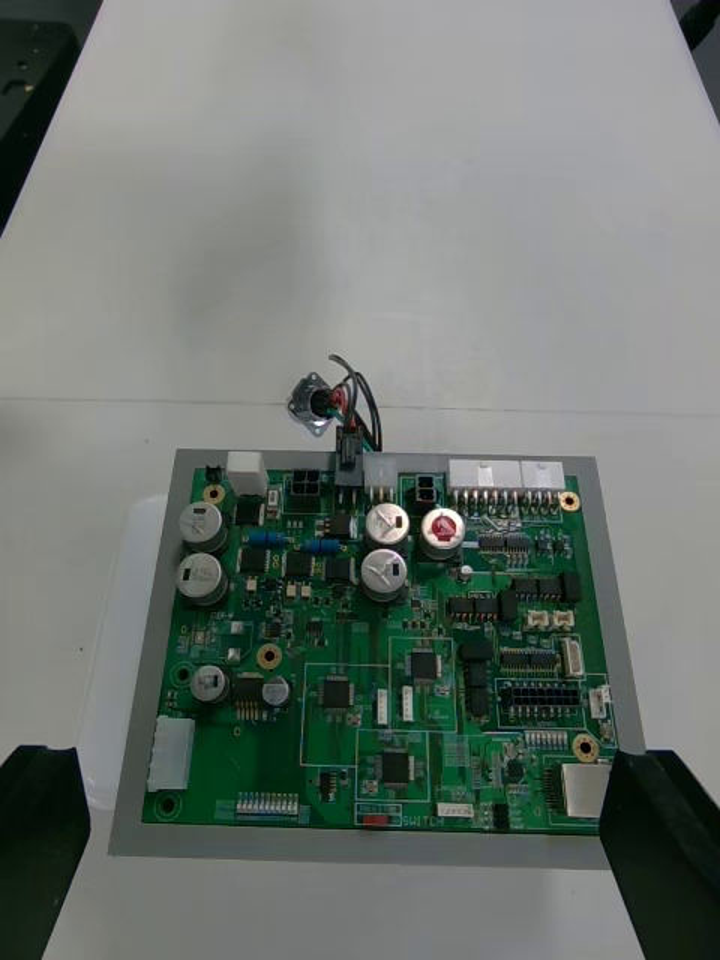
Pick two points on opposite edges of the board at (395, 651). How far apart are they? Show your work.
Physical size ≈ 17.3 cm
Endpoints: (166, 646), (603, 657)
Apparent size = √((603 − 166)² + (657 − 646)²) = 437 px
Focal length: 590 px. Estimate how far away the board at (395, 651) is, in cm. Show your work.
Depth = focal length × physical size / apparent size = 590 × 17.3 / 437 = 23.4 cm
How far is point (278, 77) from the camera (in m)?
0.668
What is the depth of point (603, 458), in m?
0.432
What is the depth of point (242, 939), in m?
0.306
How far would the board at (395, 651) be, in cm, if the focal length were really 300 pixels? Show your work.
Depth = focal length × physical size / apparent size = 300 × 17.3 / 437 = 11.9 cm
